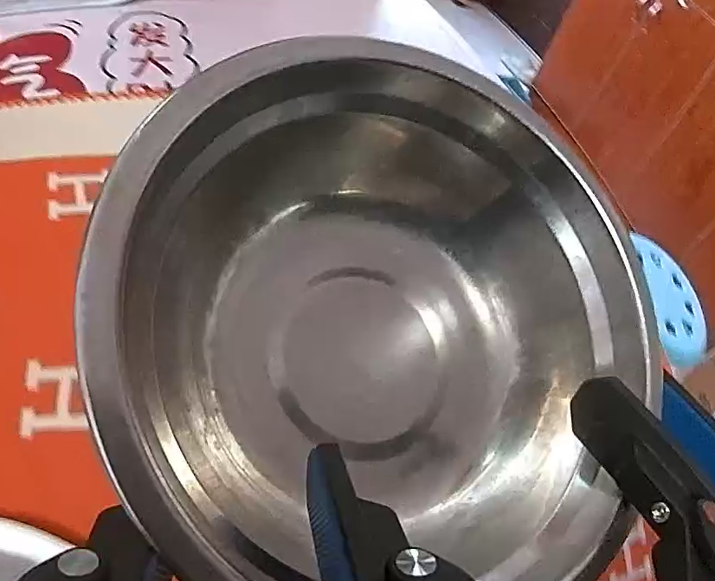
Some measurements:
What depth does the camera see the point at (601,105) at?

1826 mm

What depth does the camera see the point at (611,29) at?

1697 mm

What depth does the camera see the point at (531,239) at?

165 mm

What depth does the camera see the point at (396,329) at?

163 mm

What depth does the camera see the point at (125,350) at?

91 mm

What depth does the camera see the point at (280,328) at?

148 mm

